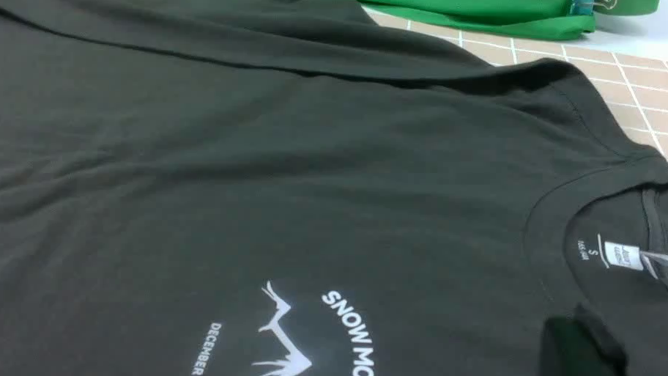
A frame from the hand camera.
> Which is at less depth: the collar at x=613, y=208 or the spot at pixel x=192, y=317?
That's the spot at pixel x=192, y=317.
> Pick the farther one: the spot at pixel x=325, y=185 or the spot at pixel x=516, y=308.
The spot at pixel x=325, y=185, I'd say.
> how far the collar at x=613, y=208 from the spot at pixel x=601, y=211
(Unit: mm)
Best guess: 9 mm.
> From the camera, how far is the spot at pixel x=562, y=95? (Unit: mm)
Somewhere near 500 mm.
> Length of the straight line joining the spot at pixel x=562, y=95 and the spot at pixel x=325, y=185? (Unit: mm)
It's about 221 mm.
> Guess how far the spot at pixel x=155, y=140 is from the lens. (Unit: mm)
Roughly 418 mm.
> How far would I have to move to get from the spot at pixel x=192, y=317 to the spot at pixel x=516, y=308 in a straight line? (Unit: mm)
approx 155 mm
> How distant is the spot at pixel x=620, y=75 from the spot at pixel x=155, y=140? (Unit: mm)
About 388 mm apart.
